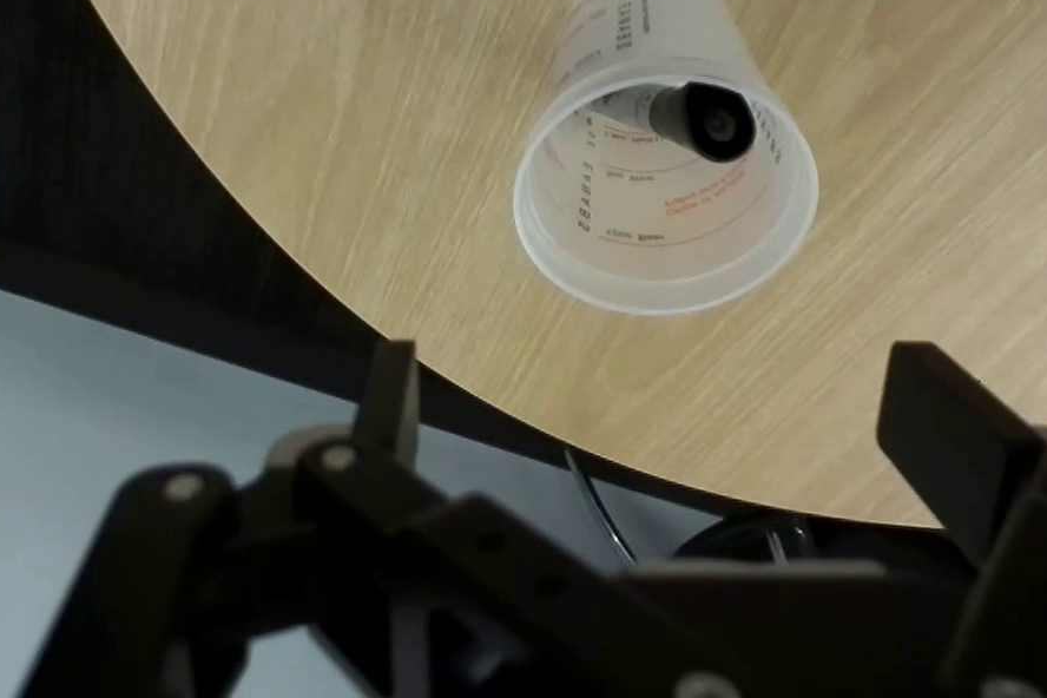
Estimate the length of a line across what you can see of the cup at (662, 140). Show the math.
True span: about 8.5 cm
Edges: (516, 227), (763, 81)
Span in the image = sqrt((763 - 516)^2 + (227 - 81)^2) = 287 px
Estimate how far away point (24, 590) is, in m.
1.075
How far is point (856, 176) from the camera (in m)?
0.386
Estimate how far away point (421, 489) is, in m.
0.107
